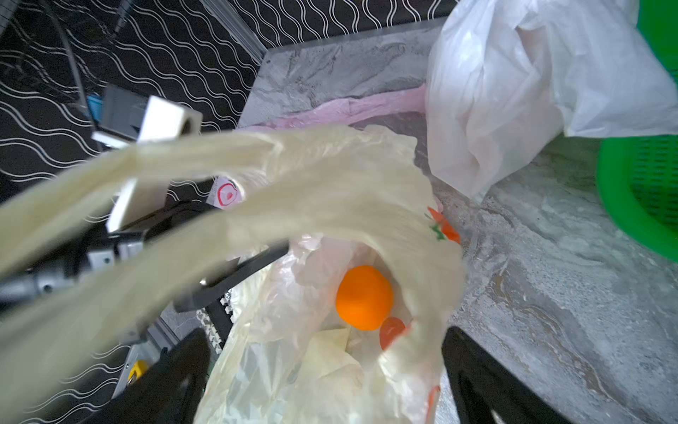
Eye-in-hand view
[request] I need to center on the bag located at column 537, row 66. Shift left or right?
[reply] right
[request] i need the depth for the bag located at column 537, row 66
[mm] Just the number.
[reply] 205
[request] Gripper vs the bag located at column 537, row 66 in the camera picture: move up or move down to point straight at it?
[reply] up
